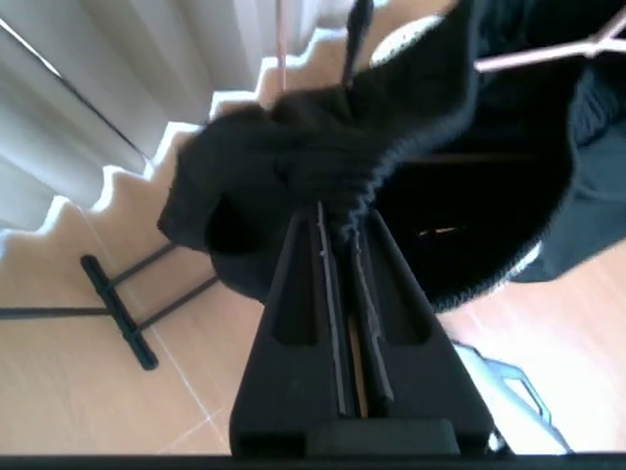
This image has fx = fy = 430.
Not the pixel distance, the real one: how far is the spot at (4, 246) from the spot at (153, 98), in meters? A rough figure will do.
0.70 m
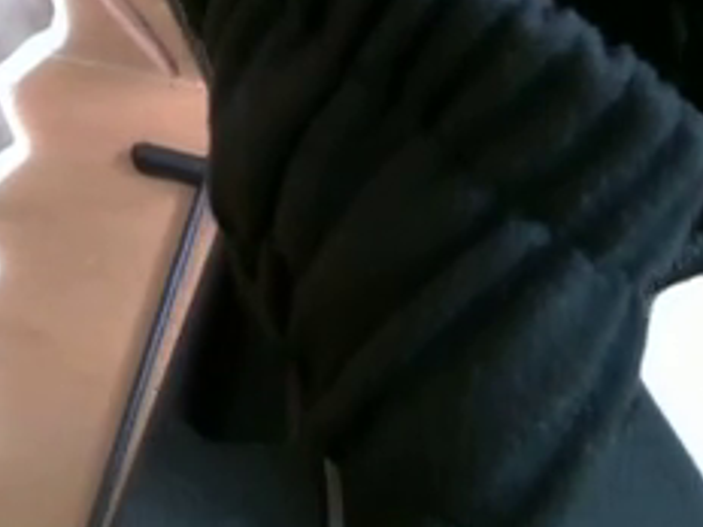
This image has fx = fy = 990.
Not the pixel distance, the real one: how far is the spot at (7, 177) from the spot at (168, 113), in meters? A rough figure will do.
0.27 m
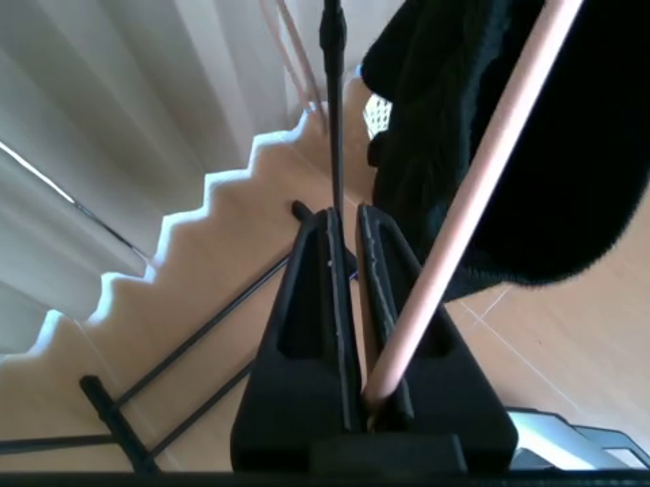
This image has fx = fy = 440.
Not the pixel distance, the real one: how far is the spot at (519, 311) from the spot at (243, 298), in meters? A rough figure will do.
0.79 m
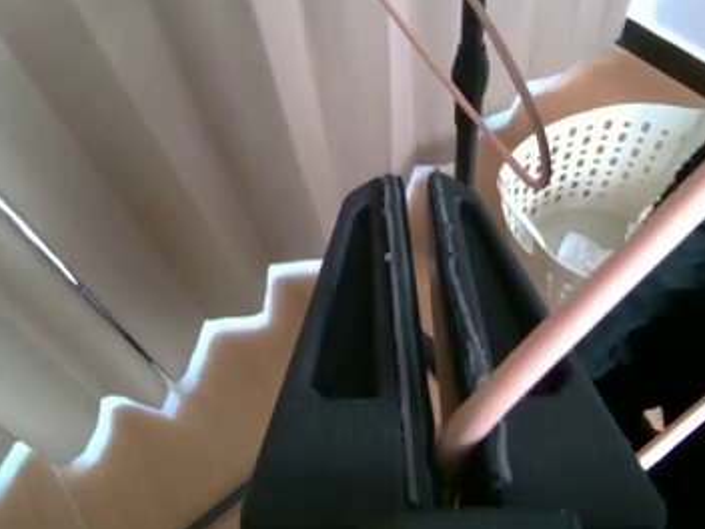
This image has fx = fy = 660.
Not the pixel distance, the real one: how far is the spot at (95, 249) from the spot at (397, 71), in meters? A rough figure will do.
0.67 m
